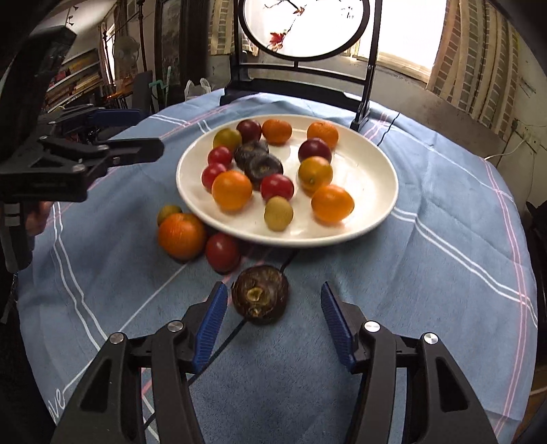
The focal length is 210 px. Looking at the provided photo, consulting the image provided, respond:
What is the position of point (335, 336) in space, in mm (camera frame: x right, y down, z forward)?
(28, 48, 87)

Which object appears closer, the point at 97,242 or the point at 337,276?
the point at 337,276

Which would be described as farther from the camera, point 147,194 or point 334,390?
point 147,194

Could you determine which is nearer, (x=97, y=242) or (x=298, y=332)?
(x=298, y=332)

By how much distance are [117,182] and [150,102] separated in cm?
188.1

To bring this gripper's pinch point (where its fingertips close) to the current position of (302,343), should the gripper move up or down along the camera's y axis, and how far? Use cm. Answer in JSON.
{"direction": "down", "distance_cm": 4.1}

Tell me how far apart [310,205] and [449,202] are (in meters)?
0.237

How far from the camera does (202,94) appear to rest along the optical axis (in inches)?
41.09

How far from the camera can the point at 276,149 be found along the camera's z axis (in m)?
0.285

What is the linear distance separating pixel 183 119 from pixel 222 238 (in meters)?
0.384

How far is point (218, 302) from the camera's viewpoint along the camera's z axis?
0.336ft

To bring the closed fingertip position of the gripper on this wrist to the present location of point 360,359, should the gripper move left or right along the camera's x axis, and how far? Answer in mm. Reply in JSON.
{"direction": "right", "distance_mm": 30}

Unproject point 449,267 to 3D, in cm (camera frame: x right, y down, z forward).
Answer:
(19.2, 3.9, 17.0)

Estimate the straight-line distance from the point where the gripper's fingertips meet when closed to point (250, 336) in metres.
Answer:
0.043

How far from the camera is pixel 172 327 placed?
7.1 centimetres

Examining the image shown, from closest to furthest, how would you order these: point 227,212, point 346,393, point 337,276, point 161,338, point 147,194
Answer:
point 161,338
point 346,393
point 337,276
point 227,212
point 147,194

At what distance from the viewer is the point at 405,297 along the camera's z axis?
0.502 feet

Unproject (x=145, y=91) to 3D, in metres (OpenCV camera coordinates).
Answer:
(-1.174, -1.282, 1.314)

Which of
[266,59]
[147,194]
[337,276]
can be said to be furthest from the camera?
[266,59]

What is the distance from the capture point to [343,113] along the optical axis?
16.91 inches

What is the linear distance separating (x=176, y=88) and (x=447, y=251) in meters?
1.861

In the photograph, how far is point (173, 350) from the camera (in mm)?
60

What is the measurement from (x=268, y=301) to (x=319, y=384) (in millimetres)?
69

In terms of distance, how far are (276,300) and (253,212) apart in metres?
0.097

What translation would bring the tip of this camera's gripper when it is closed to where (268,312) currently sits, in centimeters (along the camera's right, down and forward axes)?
(-0.6, 1.6, 0.3)

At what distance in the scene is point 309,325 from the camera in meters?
0.141

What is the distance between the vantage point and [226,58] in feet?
3.640
